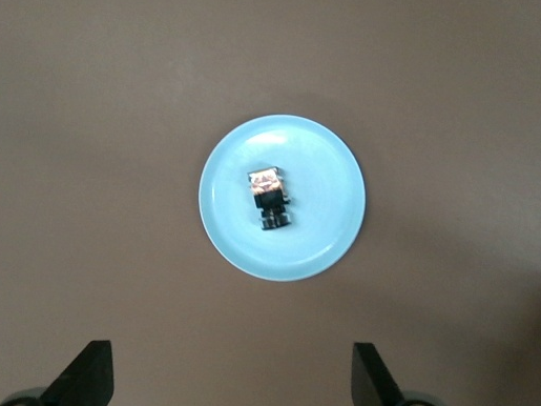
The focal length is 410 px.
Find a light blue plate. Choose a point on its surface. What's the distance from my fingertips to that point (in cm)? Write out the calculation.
Where the fingertips would meet: at (232, 364), depth ≈ 16.4 cm
Light blue plate: at (320, 171), depth ≈ 45.5 cm
Ahead = object depth − fingertip depth = 45.5 − 16.4 = 29.1 cm
Right of the fingertips ≈ 8.1 cm
Down from the fingertips ≈ -10.5 cm
Straight-line distance = √(ahead² + right² + down²) = √(29.1² + 8.1² + (-10.5)²) = 32.0 cm
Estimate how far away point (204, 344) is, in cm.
51.0
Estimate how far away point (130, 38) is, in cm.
47.4
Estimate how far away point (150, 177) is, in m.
0.492
